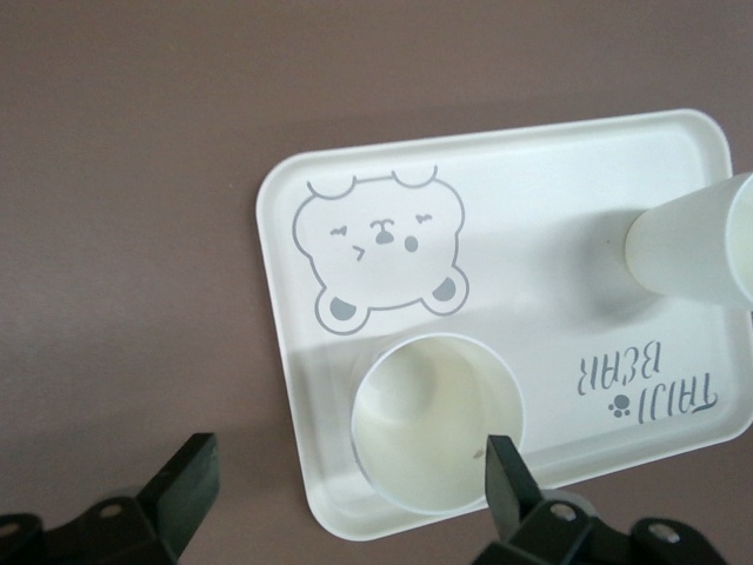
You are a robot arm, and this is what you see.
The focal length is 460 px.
From the camera's perspective, if the gripper moves sideways to knock the cup aside, is the gripper side farthest from the cup its right or left?
a) right b) left
-> b
Which side should I shove the tray at pixel x=511, y=220 from, right or left, so it slides out of the frame across the closer side edge?
a) left b) right
-> a
